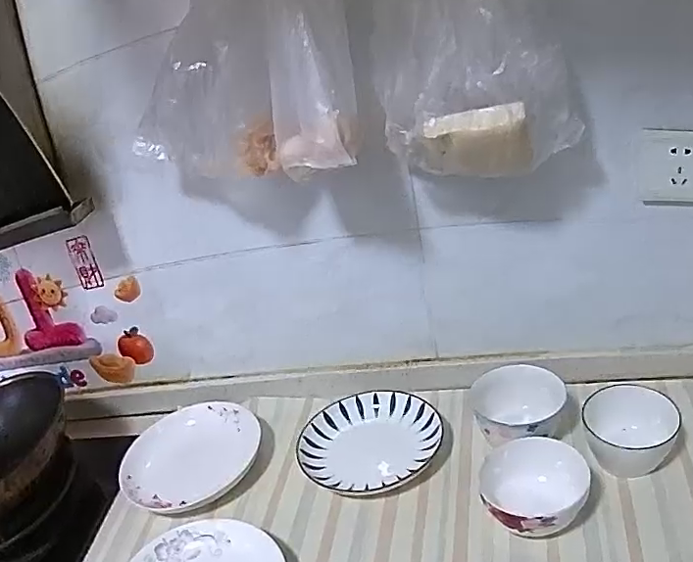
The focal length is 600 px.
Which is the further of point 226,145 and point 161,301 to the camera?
point 161,301

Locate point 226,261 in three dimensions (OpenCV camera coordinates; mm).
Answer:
(-157, -29, 791)

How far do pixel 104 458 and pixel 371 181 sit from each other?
1.837 feet

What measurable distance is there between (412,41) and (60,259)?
22.83 inches

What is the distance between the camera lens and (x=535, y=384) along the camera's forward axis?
27.69 inches

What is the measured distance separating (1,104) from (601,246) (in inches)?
28.03

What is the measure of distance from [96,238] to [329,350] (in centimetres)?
37.0

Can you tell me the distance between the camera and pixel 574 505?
520mm

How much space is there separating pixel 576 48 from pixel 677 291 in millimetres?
334

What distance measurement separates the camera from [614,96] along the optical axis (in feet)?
1.965

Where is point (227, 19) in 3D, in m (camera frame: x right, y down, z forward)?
(-0.126, -0.270, 0.569)

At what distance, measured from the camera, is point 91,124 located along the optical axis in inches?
28.50

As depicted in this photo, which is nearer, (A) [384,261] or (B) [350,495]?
(B) [350,495]

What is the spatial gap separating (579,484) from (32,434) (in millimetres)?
727

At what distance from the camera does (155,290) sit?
0.834 m

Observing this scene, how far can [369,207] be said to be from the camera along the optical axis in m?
0.723

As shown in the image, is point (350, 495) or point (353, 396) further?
point (353, 396)

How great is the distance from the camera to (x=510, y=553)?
547mm

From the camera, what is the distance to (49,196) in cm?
68.0

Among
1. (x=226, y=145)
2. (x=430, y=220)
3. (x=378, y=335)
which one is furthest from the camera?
(x=378, y=335)

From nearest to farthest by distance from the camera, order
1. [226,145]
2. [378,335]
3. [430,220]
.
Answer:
[226,145] < [430,220] < [378,335]

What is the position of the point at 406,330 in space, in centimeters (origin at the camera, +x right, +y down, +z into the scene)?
(7.8, 6.5, 79.5)

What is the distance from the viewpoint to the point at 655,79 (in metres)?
0.579
